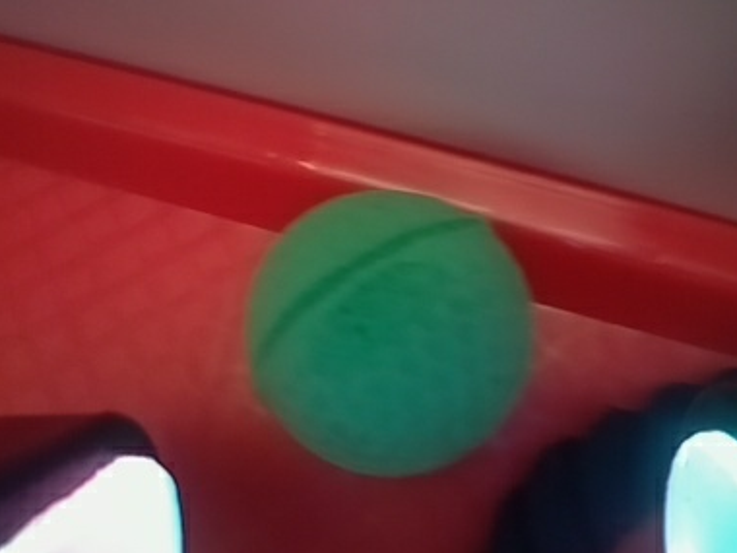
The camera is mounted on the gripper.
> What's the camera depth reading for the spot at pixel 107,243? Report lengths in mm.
119
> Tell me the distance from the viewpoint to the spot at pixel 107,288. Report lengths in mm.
118
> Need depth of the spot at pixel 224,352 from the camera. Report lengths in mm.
115
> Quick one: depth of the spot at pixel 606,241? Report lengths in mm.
101
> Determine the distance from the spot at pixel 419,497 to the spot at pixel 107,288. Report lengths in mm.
66
